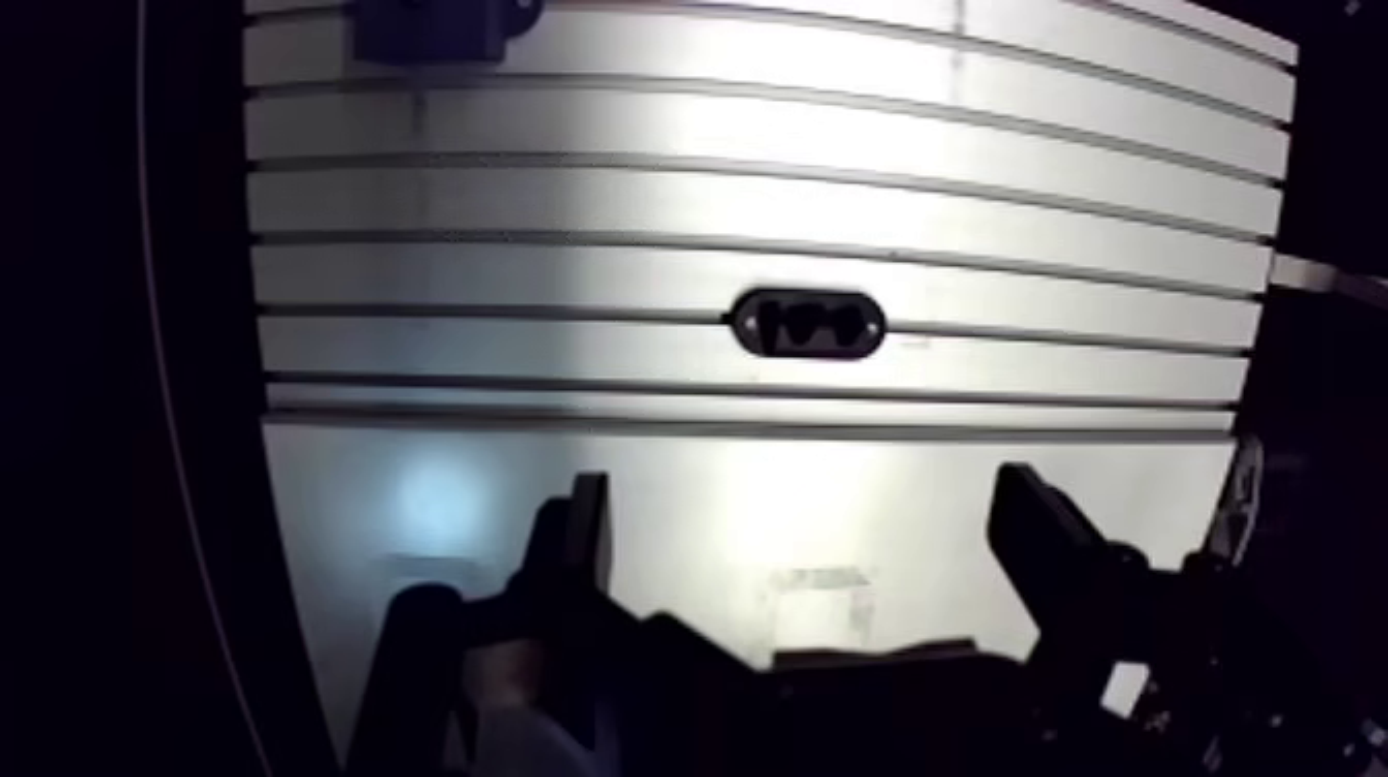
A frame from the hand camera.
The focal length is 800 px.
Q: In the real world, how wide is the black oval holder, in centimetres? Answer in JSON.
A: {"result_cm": 4.5}
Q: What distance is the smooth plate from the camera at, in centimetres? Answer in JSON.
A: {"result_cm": 55.6}
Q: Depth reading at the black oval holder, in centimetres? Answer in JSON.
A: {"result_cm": 50.2}
